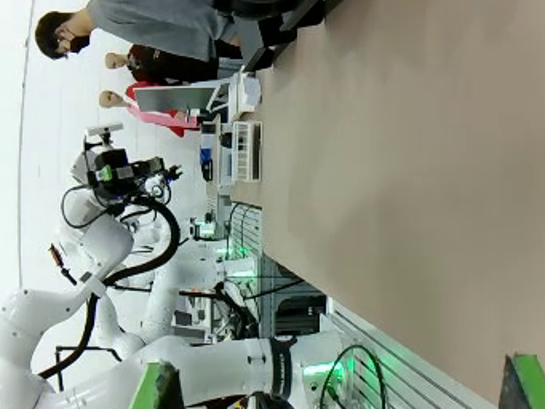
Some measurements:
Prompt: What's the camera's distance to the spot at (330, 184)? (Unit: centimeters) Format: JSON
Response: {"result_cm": 79}

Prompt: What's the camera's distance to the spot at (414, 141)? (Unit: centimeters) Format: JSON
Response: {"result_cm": 52}

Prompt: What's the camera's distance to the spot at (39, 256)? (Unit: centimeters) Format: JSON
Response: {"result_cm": 489}

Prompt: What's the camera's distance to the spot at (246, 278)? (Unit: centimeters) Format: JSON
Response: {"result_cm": 227}

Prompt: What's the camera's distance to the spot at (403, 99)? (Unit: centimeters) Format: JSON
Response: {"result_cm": 54}

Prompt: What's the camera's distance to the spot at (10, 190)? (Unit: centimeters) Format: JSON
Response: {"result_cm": 483}

